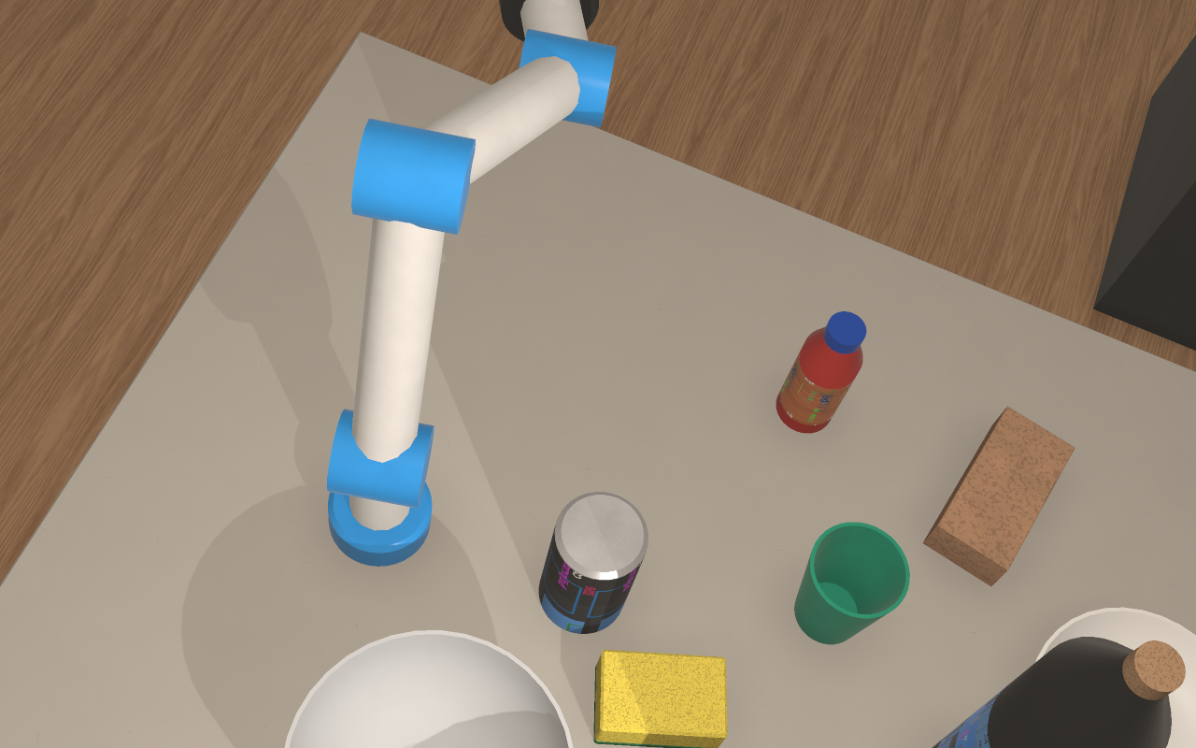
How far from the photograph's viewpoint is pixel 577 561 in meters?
1.058

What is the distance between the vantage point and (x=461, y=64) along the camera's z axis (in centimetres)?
229.4

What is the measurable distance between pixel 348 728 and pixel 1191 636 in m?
0.645

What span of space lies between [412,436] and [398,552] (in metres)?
0.128

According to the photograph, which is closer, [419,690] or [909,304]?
[419,690]

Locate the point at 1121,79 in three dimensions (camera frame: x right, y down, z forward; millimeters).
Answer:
(834, -468, 2455)

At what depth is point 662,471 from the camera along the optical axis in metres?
1.236

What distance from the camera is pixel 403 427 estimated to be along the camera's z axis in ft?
3.418

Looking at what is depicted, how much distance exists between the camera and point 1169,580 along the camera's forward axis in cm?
125.0

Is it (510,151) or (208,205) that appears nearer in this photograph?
(510,151)

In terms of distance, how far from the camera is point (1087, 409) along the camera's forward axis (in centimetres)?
131.7

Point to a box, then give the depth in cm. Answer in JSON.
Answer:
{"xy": [999, 496], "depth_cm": 122.2}

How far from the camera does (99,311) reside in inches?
79.52

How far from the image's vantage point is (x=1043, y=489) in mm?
1230

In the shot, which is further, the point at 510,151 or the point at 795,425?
the point at 795,425

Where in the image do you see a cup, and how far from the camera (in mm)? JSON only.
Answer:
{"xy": [850, 582], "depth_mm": 1193}

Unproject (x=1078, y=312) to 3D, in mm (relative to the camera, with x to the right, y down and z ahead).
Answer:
(695, -88, 2228)

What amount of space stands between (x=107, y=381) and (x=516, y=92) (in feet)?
3.730

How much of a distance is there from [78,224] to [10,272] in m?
0.110
